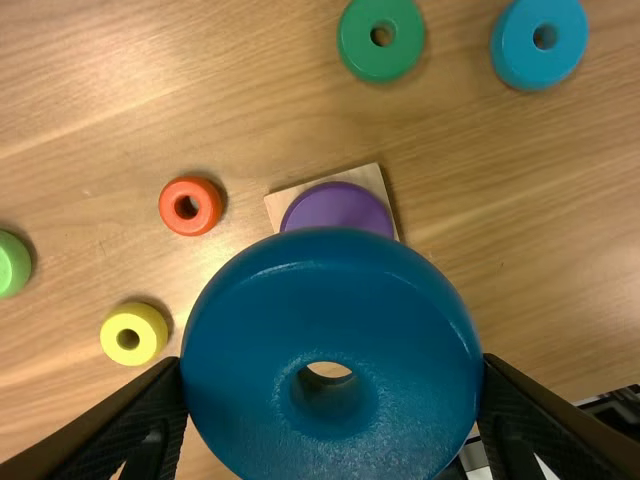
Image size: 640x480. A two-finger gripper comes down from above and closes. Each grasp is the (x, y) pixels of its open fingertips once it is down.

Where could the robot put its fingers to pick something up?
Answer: [[175, 163], [212, 244]]

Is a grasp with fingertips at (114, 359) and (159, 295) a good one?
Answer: Yes

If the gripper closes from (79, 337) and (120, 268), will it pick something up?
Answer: No

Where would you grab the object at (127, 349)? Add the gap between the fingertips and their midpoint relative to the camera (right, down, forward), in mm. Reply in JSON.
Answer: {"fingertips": [[105, 298], [172, 358]], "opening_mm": 70, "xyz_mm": [-144, 72, 306]}

